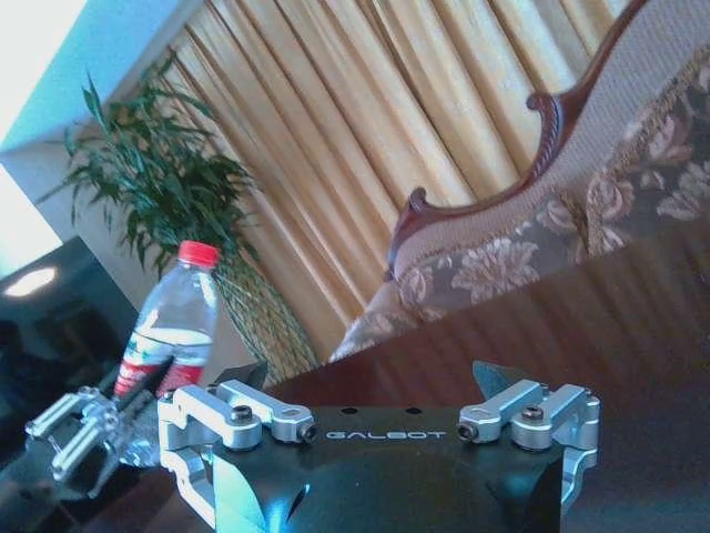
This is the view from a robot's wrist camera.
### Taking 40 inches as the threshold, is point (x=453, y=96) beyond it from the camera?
yes

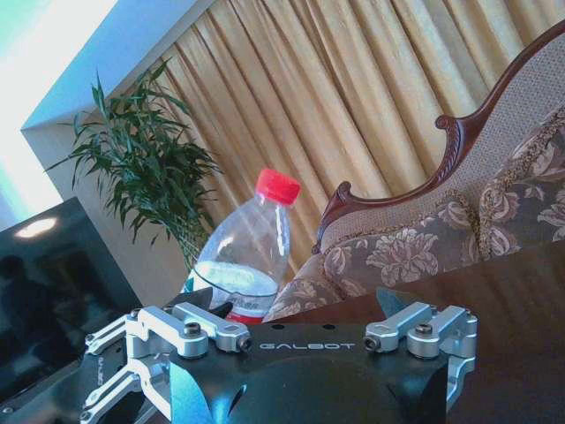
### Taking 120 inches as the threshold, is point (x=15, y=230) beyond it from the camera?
no

